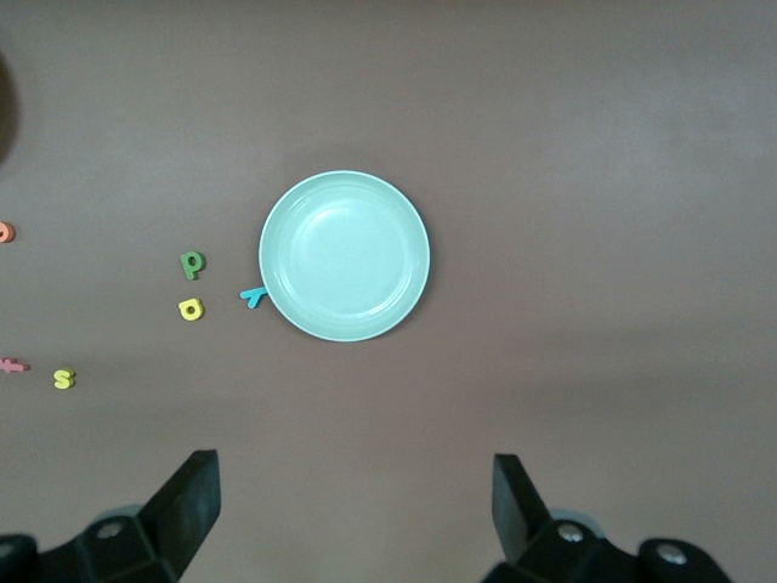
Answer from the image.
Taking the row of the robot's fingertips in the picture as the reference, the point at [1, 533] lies below it.
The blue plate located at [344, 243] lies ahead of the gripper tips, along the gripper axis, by 41.0 cm.
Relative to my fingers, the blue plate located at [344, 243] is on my left.
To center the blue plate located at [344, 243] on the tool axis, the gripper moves 4.2 cm left and 7.2 cm up.
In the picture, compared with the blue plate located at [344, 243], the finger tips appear lower.
